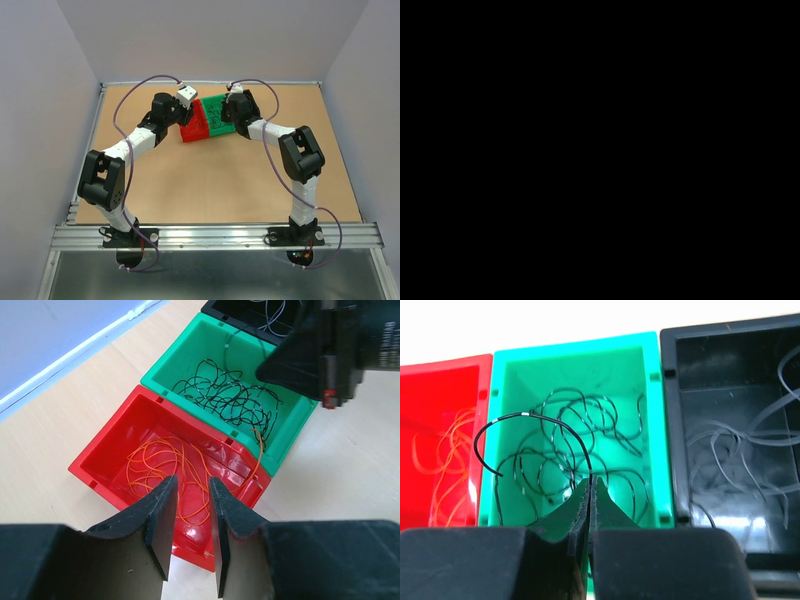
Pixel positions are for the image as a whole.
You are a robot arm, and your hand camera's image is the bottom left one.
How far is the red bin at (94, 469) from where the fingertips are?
around 6.5 inches
